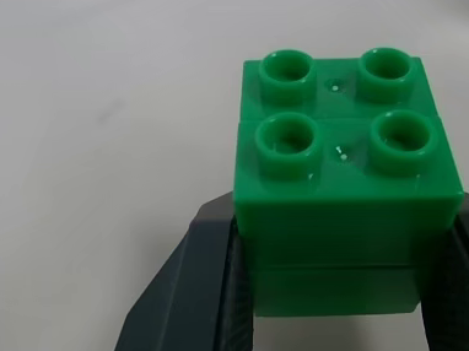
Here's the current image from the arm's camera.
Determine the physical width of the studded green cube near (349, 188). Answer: 3.3 centimeters.
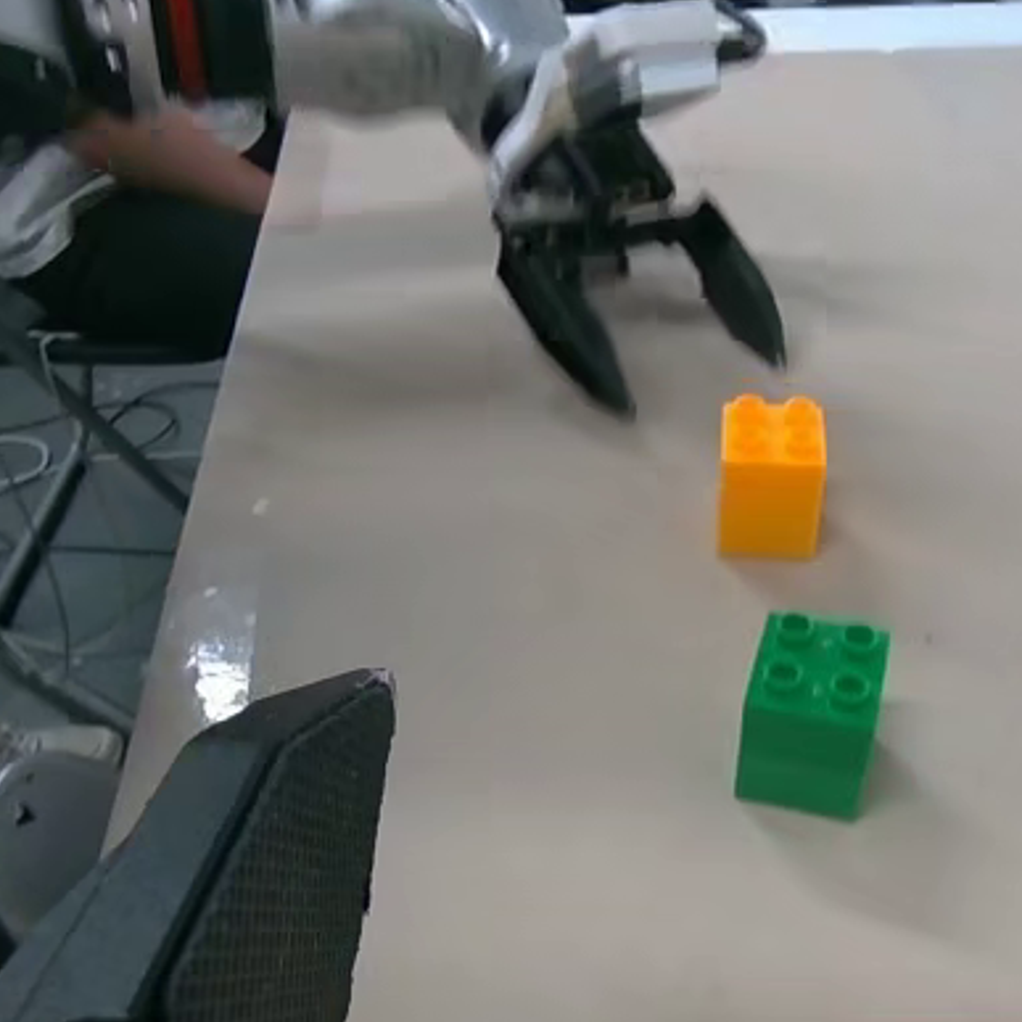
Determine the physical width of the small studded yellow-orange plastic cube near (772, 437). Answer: 3.0 centimeters.
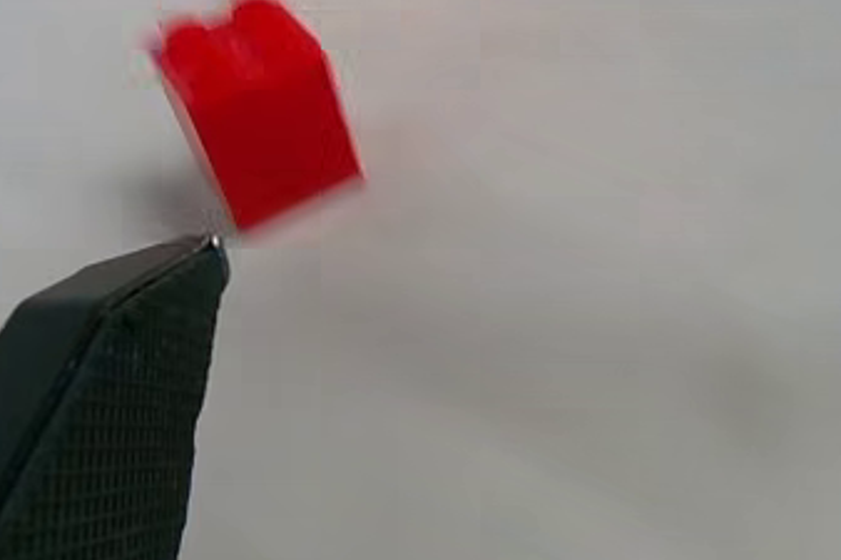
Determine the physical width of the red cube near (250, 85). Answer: 3.2 centimeters.
